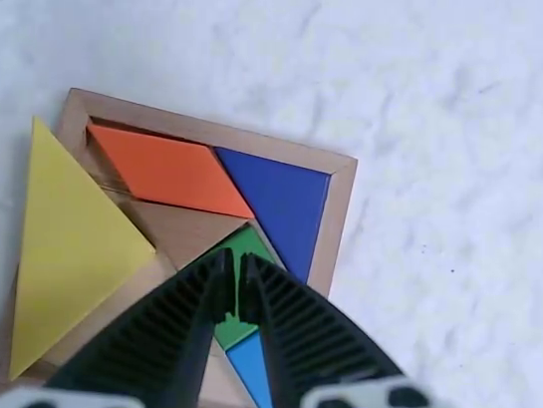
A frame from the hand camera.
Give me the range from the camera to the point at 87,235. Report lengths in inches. The depth is 6.8 in.
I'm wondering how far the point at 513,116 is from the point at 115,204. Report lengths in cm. It comes to 17.3 cm.
